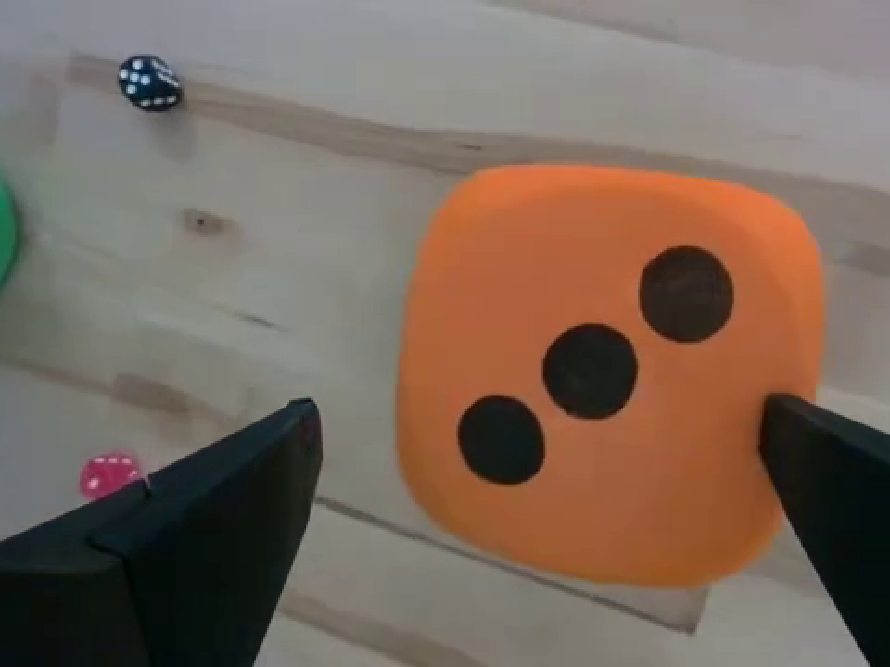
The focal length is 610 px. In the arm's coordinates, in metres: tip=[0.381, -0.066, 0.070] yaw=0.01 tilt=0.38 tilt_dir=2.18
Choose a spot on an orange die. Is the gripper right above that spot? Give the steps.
Orange die: at (607, 393)
Spot straight below the gripper: (564, 426)
Gap right in the picture ≈ 0.007 m
Gap up in the picture ≈ 0.007 m
Picture right, in the arm's axes = (cos(yaw), sin(yaw)) = (cos(0.01), sin(0.01)) = (1.000, 0.010)
Picture up, in the arm's axes = (-sin(yaw), cos(yaw)) = (-0.010, 1.000)
Move = gap right × picture right + gap up × picture up = 0.007 × (1.000, 0.010) + 0.007 × (-0.010, 1.000) = (0.007, 0.007) m
New position = tip + move = (0.381, -0.066) + (0.007, 0.007) = (0.388, -0.059) m
Distance to move = √(0.007² + 0.007²) = 0.010 m
Lined up (within 0.02 m)? 0.010 < 0.02, so yes
